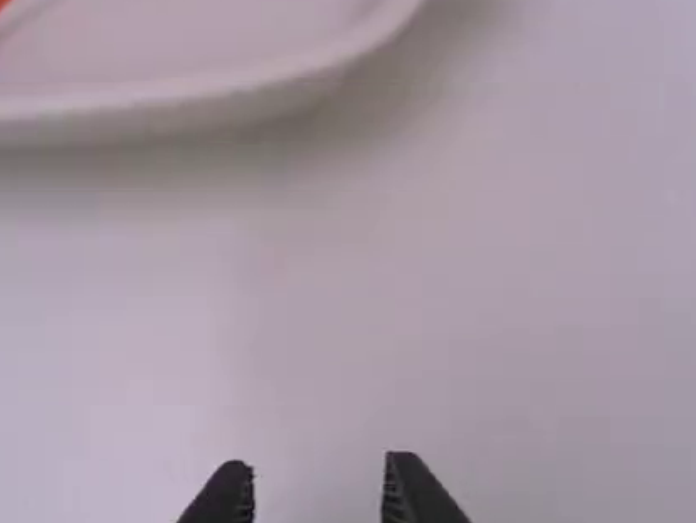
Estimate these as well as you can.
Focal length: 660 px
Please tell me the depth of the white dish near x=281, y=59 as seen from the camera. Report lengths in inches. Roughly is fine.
5 inches
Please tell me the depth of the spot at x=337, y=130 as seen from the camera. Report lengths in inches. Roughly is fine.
7 inches
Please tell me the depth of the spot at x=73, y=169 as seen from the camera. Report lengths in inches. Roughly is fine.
7 inches
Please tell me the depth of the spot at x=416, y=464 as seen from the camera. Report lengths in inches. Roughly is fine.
3 inches
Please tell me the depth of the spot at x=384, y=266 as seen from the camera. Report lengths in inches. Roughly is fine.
7 inches
